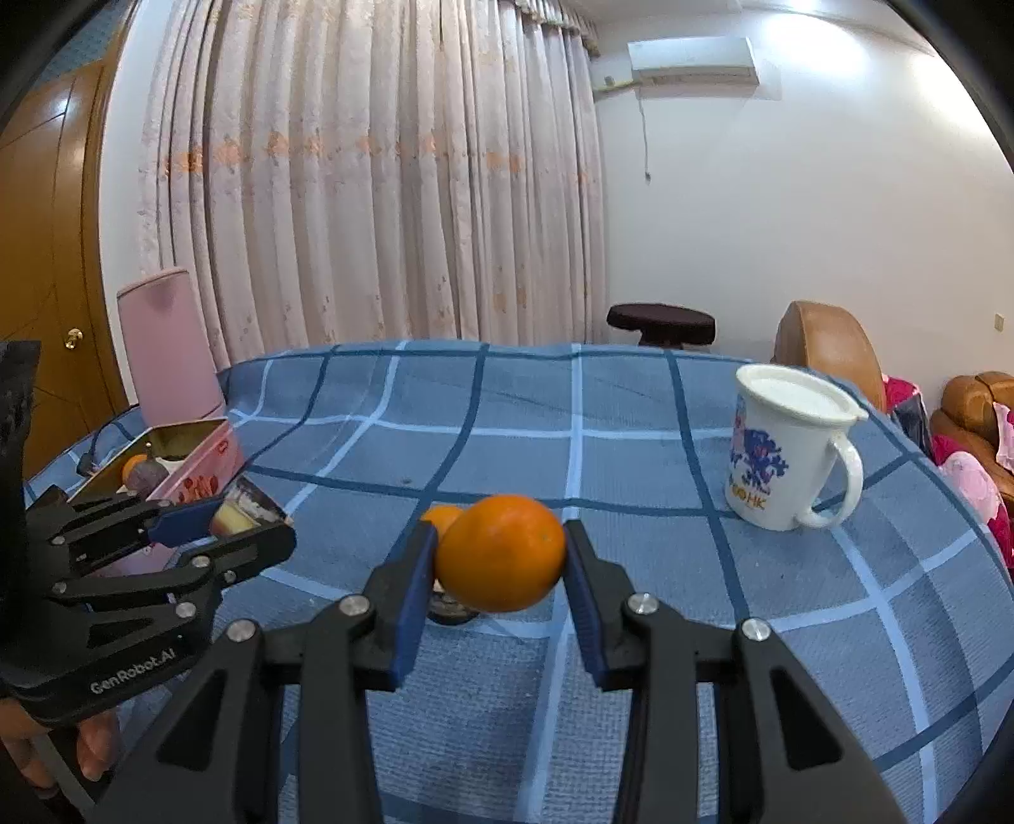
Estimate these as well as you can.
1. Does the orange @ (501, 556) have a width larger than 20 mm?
Yes
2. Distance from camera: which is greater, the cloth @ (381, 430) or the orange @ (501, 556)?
cloth
